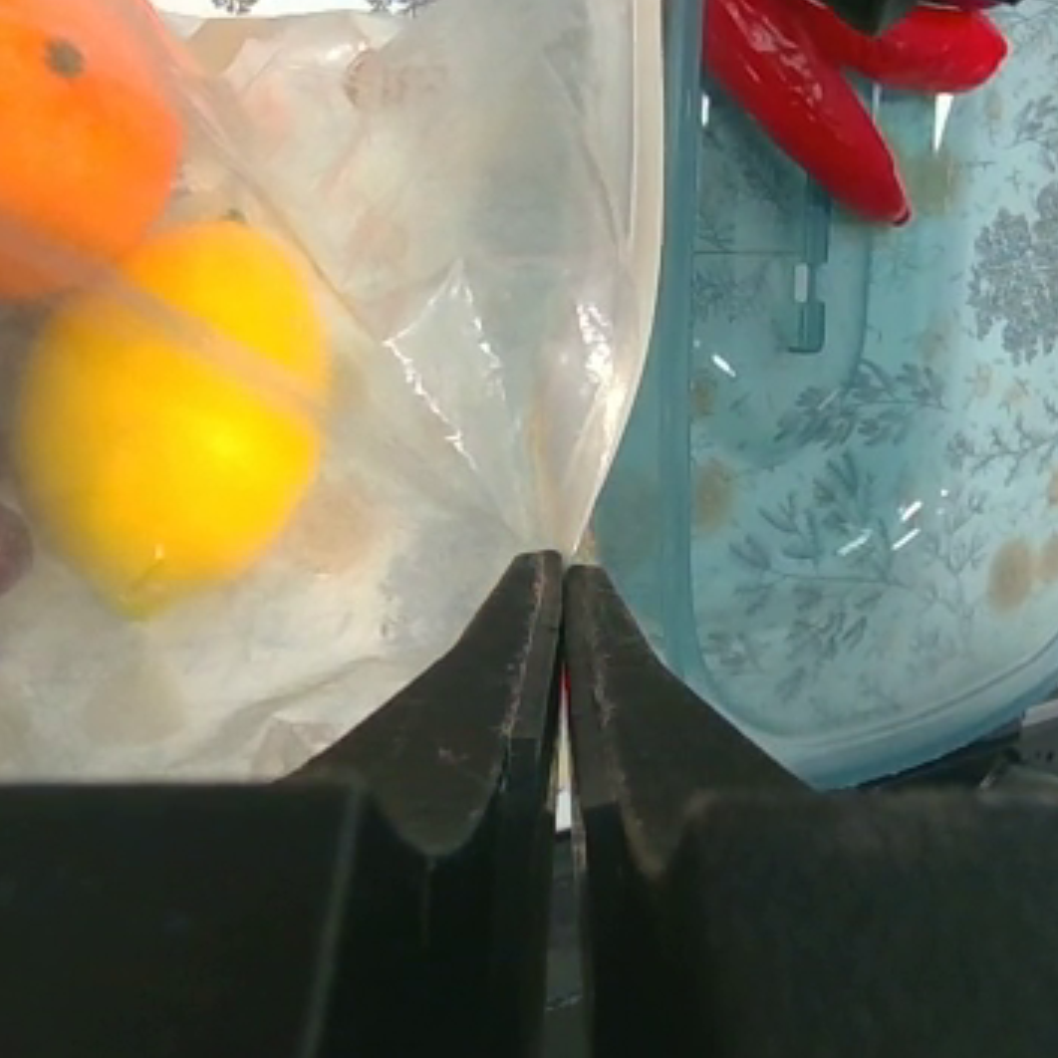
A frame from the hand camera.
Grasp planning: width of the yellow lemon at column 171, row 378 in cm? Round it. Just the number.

8

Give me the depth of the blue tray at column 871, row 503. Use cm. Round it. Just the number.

49

